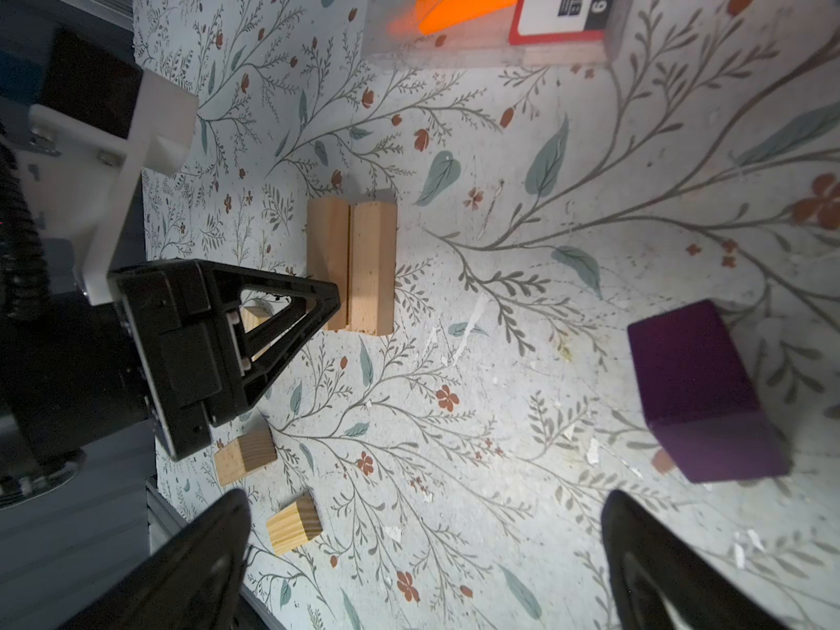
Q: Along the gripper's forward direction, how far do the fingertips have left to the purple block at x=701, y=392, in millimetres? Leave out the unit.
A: 22
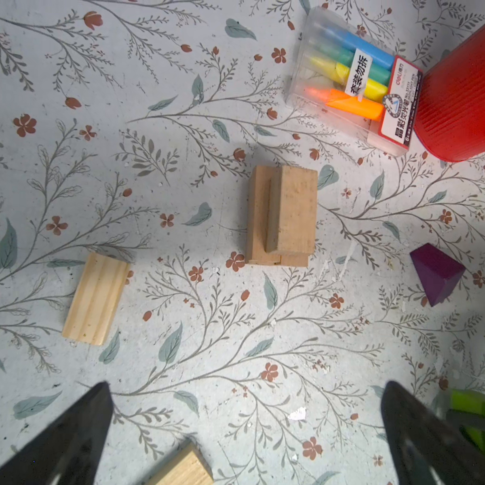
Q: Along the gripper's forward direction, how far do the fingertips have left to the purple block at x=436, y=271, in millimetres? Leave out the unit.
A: 164
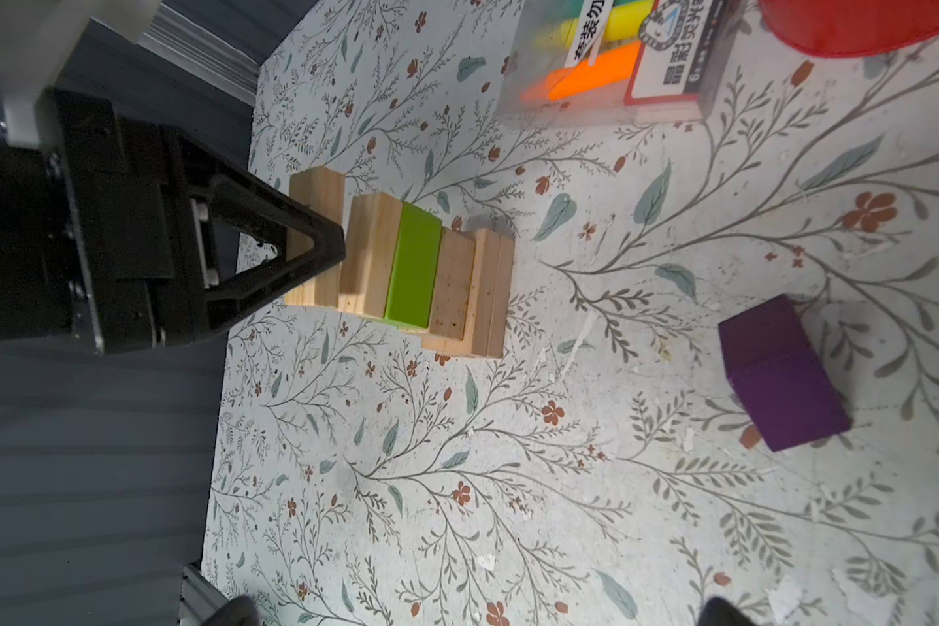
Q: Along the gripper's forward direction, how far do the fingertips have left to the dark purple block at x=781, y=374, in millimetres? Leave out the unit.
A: 85
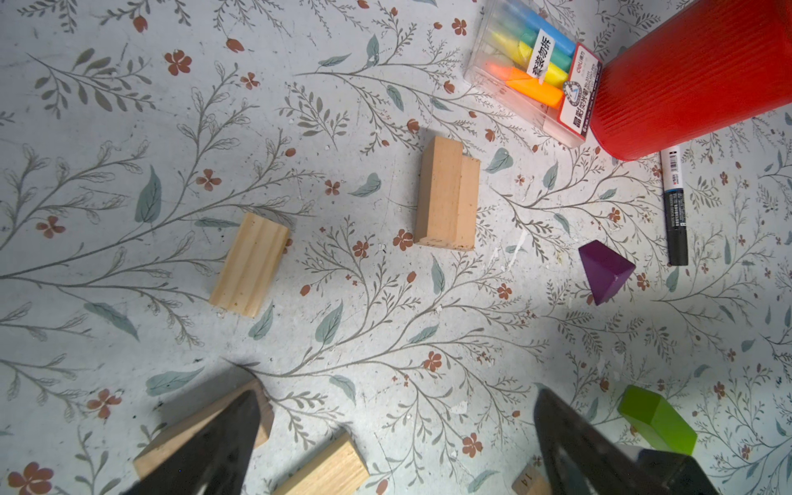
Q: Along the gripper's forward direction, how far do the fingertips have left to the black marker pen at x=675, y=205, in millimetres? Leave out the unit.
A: 238
